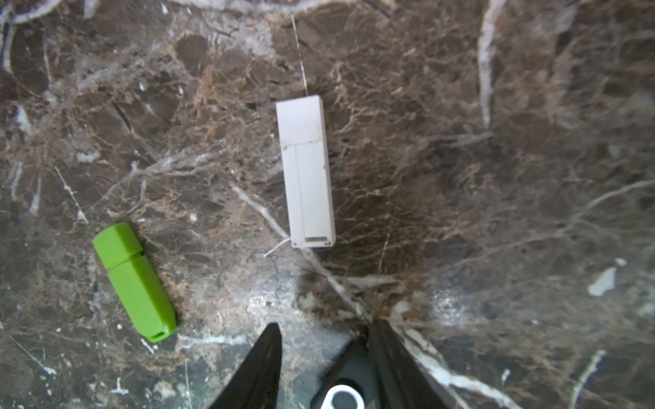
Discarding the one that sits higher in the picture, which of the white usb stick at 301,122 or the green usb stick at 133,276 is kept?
the green usb stick
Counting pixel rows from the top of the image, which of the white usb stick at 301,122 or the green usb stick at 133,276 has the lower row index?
the white usb stick
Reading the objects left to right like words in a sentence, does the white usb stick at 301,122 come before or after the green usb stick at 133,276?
after
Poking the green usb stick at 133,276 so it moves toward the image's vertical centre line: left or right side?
left
